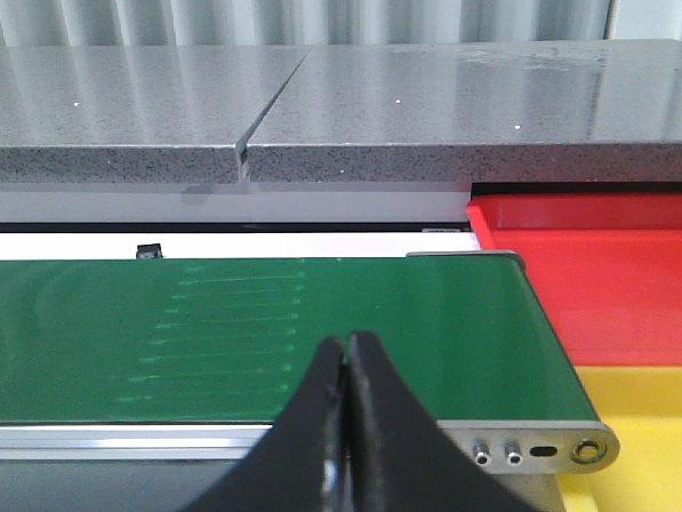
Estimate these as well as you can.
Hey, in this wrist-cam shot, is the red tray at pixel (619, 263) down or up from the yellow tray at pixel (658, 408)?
up
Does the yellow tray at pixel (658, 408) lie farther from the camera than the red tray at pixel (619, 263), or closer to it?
closer
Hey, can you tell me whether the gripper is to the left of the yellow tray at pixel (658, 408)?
yes
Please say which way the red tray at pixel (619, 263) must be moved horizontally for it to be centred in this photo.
left
